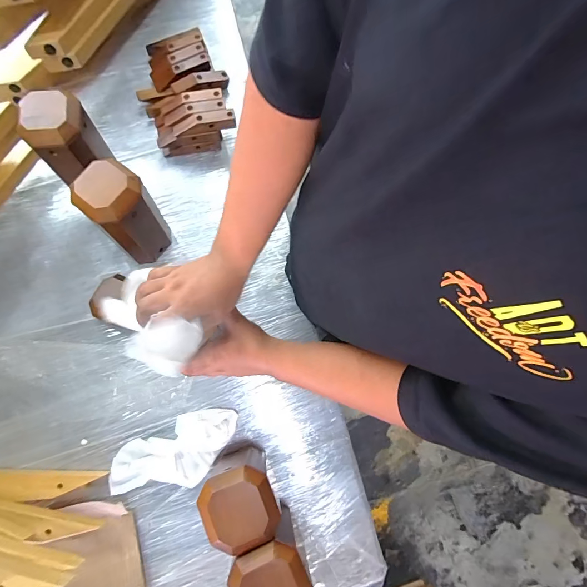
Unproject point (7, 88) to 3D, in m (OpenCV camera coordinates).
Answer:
(-0.618, -0.435, 0.730)

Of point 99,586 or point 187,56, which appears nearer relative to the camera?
point 99,586

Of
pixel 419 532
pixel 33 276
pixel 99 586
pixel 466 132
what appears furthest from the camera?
pixel 419 532

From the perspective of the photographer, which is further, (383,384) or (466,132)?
(383,384)

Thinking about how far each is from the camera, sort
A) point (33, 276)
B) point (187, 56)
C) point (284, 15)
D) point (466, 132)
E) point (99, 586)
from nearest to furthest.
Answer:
1. point (466, 132)
2. point (284, 15)
3. point (99, 586)
4. point (33, 276)
5. point (187, 56)

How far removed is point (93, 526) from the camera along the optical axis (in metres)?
0.50

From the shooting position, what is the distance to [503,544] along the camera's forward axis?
1365 millimetres

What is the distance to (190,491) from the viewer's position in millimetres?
561

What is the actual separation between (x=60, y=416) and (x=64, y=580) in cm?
28.5

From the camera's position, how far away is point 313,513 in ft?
1.89

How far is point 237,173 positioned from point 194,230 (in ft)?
1.10

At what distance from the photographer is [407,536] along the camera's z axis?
4.219ft

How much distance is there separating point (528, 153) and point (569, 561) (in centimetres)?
201.0

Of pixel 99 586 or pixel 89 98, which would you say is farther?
pixel 89 98

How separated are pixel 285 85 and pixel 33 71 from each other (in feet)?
2.33

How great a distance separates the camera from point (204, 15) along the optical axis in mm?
871

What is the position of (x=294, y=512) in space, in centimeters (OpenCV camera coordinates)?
(0.1, 40.0, 57.3)

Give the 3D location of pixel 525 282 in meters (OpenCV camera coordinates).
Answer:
(0.125, -0.004, 0.198)

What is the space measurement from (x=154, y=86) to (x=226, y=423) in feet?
2.41

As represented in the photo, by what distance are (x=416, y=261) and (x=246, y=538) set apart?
0.39 meters

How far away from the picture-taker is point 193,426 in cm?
58.8

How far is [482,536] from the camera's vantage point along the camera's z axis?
134.3 centimetres

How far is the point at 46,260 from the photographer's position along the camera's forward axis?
2.191 feet
